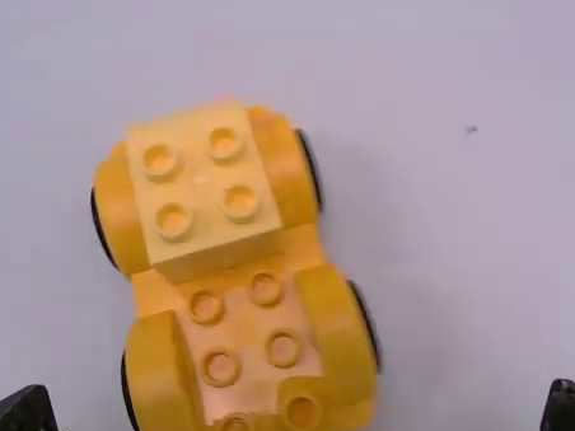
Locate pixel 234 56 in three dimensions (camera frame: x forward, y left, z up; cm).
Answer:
(18.3, 1.9, 5.8)

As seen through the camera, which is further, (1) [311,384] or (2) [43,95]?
(2) [43,95]

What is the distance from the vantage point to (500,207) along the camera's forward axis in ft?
0.52

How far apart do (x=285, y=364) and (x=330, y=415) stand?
0.63 inches

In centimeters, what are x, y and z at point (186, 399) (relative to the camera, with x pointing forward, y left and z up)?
(11.1, 2.3, -4.1)

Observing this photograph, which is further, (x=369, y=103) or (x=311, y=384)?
(x=369, y=103)

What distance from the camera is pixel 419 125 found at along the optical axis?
6.69 inches

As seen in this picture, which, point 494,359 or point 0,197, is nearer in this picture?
point 494,359

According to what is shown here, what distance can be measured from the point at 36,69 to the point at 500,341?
7.20 inches

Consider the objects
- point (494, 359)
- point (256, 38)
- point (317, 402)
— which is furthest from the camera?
point (256, 38)

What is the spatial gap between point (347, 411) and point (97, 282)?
0.277 ft

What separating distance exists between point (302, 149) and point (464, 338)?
7.2 cm

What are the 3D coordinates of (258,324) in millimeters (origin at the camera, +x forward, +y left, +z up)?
(125, 7, -27)

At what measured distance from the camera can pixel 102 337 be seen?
14.6 cm

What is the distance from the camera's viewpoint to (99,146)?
0.17m

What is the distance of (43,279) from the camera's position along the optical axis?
0.504ft

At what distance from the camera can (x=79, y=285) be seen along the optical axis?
15.2 centimetres

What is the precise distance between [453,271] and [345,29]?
0.321 feet

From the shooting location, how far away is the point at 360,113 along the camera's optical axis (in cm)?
17.2

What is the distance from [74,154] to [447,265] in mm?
127

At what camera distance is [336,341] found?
0.376 ft

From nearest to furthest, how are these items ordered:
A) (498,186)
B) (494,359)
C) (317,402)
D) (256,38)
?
(317,402)
(494,359)
(498,186)
(256,38)

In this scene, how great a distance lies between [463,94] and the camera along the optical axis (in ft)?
0.57
